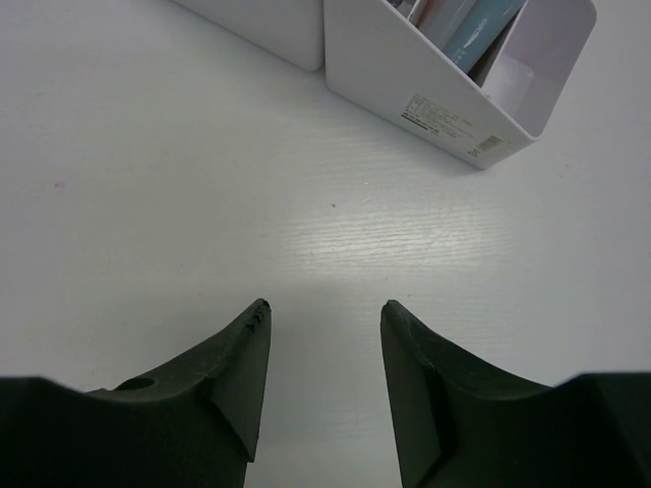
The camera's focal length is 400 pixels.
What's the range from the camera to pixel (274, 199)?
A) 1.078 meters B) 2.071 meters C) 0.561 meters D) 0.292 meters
D
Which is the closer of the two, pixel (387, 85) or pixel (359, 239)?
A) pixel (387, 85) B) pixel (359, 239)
A
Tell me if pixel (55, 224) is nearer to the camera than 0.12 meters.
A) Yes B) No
B
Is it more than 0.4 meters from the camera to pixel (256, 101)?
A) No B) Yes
A
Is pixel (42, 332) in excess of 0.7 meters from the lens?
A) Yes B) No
B
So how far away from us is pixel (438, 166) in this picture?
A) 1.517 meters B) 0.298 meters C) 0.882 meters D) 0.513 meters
B
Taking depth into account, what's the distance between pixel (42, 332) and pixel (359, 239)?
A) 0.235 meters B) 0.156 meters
A
